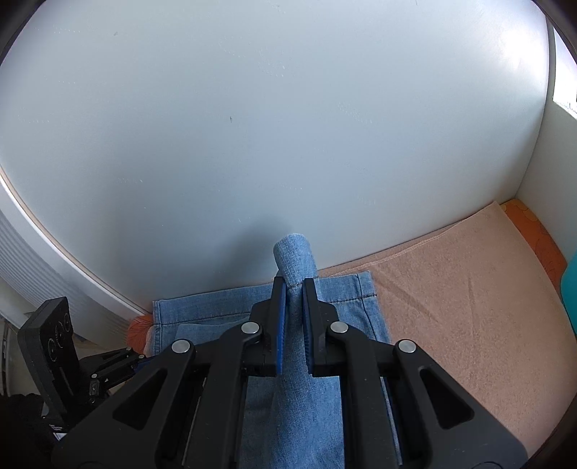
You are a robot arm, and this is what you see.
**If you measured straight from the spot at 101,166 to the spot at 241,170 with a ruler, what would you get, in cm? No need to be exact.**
About 10 cm.

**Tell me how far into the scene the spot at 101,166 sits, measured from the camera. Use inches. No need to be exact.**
About 4 in.

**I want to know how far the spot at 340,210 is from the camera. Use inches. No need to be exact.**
About 7 in.

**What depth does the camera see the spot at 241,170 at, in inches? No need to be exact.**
About 5 in.

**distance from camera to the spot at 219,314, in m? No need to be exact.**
About 0.20 m.

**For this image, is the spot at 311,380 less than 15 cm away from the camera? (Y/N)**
Y.

